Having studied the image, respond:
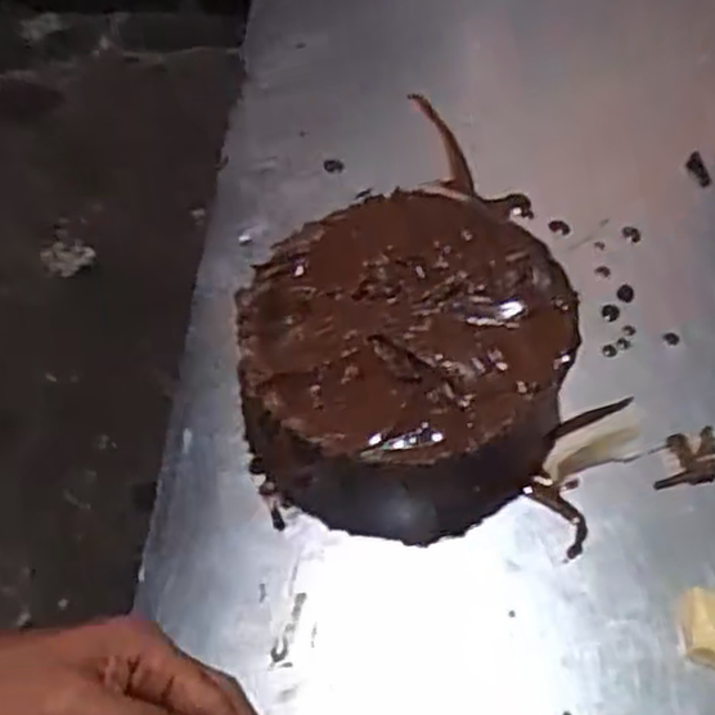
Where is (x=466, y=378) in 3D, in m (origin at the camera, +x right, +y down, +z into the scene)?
(0.056, 0.012, 0.487)

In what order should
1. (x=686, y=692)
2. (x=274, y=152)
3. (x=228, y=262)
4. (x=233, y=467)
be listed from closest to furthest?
(x=686, y=692)
(x=233, y=467)
(x=228, y=262)
(x=274, y=152)

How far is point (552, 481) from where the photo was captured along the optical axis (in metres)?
0.530

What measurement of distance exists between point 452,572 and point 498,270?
0.168 m

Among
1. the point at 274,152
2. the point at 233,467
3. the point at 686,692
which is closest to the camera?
the point at 686,692

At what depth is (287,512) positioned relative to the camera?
524 mm

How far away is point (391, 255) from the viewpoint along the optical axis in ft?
1.736

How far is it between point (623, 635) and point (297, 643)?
0.561ft

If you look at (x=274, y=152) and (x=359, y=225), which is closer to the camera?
(x=359, y=225)

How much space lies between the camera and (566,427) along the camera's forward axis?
54.8 cm

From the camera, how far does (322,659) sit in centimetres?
47.8

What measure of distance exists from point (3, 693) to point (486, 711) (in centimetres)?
25.2

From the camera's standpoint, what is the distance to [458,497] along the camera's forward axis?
0.532 m

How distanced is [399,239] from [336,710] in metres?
0.258

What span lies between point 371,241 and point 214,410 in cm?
14.1

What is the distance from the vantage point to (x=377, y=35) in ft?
2.407

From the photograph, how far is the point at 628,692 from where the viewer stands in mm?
466

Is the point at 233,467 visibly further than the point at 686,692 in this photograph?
Yes

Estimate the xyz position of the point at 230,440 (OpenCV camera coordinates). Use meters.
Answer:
(-0.075, 0.050, 0.552)

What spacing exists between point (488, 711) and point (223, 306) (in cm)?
29.7

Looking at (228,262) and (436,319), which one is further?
(228,262)

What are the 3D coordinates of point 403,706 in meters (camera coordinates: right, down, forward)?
(0.023, 0.179, 0.465)

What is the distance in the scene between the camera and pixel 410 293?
519 mm
